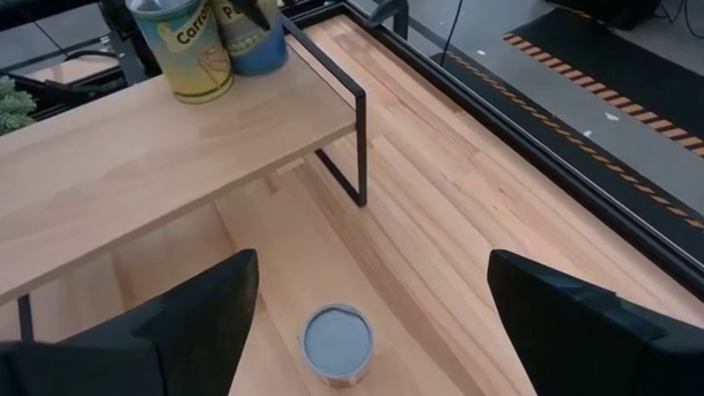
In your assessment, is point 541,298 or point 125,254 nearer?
point 541,298

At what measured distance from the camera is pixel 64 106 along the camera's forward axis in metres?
0.591

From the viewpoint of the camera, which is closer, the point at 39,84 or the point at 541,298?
the point at 541,298

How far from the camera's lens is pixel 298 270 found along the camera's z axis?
43.3 centimetres

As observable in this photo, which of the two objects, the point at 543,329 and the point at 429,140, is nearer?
the point at 543,329

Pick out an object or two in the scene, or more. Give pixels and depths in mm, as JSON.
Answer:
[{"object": "yellow-labelled can", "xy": [186, 44], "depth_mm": 341}]

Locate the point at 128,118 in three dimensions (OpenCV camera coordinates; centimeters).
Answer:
(-23.0, -8.2, 37.9)

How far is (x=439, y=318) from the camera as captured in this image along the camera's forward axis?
1.293 ft

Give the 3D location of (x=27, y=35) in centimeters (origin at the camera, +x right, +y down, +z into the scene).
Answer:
(-69.4, -34.8, 78.0)

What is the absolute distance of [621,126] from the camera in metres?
1.708

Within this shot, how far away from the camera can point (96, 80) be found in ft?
2.168

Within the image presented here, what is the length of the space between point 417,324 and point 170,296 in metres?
0.352

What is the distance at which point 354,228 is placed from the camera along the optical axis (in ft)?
1.520

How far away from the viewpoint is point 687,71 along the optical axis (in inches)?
75.12

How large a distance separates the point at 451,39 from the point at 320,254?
209.6 centimetres

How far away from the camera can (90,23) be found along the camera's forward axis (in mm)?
805

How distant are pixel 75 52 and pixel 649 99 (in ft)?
7.340

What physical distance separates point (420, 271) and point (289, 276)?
0.148 m
